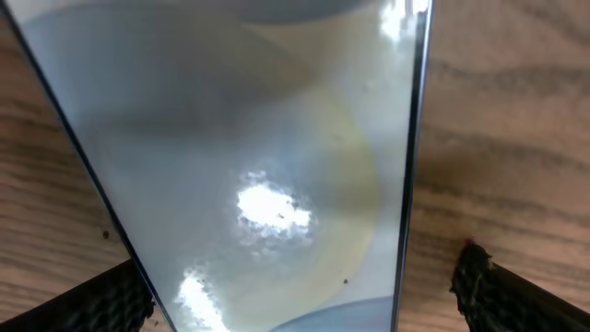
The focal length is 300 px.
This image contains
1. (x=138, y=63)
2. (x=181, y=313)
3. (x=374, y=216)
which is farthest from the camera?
(x=181, y=313)

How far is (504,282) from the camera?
0.245 feet

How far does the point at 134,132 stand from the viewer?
2.81 inches

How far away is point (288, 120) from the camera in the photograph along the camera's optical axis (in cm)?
7.0

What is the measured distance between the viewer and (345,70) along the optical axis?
0.065 meters

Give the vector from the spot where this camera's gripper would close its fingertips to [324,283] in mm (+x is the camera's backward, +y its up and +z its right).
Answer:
(-1, -4, 10)

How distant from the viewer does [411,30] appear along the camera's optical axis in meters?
0.062

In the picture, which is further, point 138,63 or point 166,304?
point 166,304

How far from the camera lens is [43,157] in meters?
0.076

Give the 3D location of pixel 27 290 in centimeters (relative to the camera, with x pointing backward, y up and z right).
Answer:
(-10.1, -4.2, -9.2)

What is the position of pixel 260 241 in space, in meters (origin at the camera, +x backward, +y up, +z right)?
(-0.087, -0.022, -0.010)

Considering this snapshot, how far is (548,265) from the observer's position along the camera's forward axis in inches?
3.82

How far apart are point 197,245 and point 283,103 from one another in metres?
0.050

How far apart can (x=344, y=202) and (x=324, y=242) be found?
0.015 m

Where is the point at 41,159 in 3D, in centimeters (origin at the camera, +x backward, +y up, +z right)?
(-7.6, 0.2, -6.6)

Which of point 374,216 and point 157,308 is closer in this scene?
point 374,216

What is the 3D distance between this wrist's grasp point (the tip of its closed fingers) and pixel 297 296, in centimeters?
1.0

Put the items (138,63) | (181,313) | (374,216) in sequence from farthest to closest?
(181,313), (374,216), (138,63)

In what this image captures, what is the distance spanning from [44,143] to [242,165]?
0.050m

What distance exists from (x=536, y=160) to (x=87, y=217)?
125 millimetres

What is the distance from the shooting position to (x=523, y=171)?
79mm

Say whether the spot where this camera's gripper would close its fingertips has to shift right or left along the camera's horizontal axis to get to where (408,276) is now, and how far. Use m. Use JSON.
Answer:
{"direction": "right", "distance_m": 0.038}

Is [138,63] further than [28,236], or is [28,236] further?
[28,236]

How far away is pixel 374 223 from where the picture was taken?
0.281 ft

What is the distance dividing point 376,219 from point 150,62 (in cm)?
6.9

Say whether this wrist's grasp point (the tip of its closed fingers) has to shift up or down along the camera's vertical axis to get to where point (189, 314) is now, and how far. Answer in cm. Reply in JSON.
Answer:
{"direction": "down", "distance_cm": 1.8}

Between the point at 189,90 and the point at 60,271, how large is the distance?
0.080 meters
